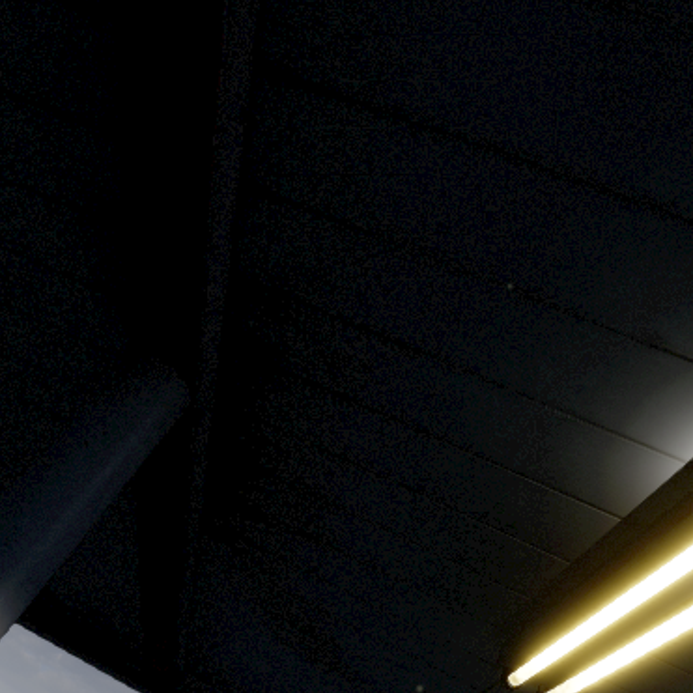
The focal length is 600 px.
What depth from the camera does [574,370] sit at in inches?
74.9

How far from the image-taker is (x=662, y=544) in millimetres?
2009

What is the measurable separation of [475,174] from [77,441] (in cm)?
141

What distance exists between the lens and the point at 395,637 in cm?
317

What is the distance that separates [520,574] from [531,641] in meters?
0.33

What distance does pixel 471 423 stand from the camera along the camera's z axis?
2144mm

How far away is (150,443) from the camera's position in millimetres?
2024

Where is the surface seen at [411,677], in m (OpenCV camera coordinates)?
(0.38, 1.97, 3.37)

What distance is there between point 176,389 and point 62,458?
0.51m

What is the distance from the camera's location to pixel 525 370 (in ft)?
6.42

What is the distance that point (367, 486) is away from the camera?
252 cm

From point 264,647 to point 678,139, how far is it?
12.2 ft

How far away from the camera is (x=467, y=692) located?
3238 millimetres

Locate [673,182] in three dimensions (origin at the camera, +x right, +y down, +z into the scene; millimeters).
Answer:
(730, -355, 1557)

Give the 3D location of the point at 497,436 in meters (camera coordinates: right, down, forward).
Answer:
(0.51, 0.33, 2.14)

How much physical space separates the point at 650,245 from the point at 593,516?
3.36ft

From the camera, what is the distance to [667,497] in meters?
2.05

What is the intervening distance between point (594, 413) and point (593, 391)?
87 millimetres
